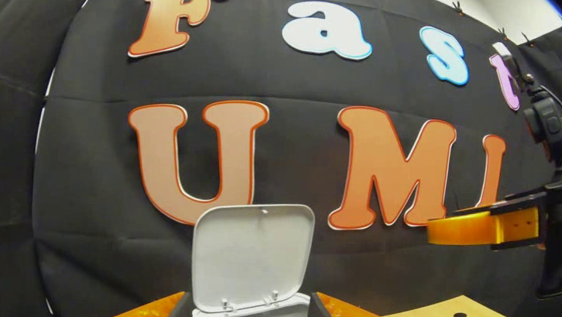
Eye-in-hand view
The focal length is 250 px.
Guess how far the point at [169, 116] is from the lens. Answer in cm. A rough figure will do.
Around 54 cm.
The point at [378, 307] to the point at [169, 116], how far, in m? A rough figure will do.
Looks like 0.87 m.
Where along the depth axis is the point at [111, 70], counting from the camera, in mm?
Looks like 539 mm.
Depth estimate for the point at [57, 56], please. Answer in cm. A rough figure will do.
It's about 47 cm away.
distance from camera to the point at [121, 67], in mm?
543 mm from the camera.
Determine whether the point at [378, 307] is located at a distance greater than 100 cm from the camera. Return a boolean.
False
